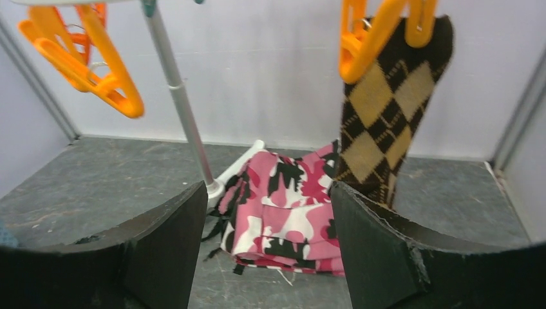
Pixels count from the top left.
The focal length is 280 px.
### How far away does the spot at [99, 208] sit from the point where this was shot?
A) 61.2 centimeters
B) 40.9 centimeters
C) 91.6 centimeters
A)

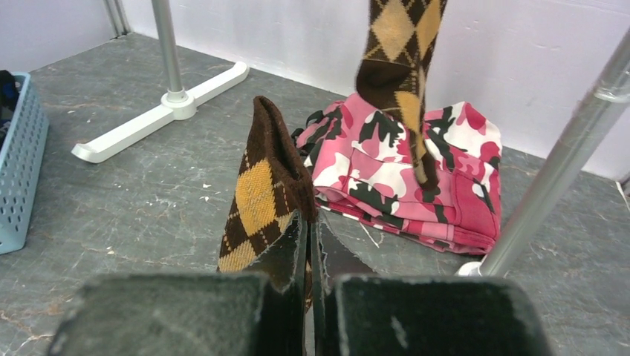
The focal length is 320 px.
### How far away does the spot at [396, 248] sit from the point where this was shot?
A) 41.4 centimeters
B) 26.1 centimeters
A)

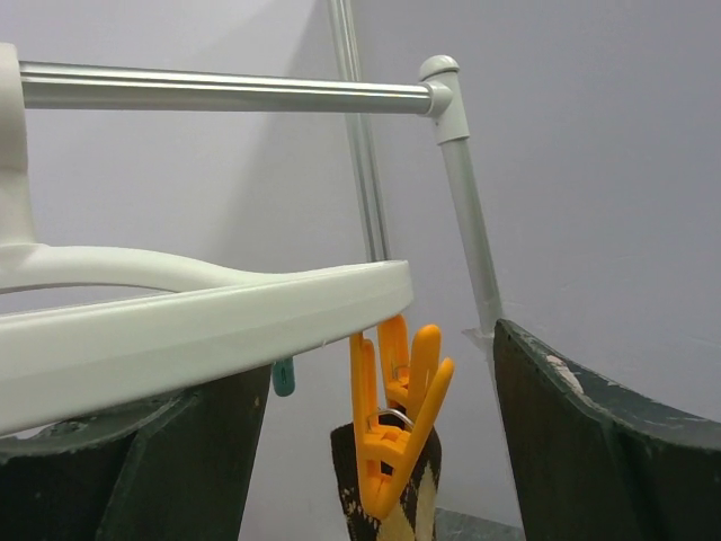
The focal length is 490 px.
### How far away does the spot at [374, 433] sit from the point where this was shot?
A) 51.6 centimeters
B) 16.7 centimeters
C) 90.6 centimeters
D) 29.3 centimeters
B)

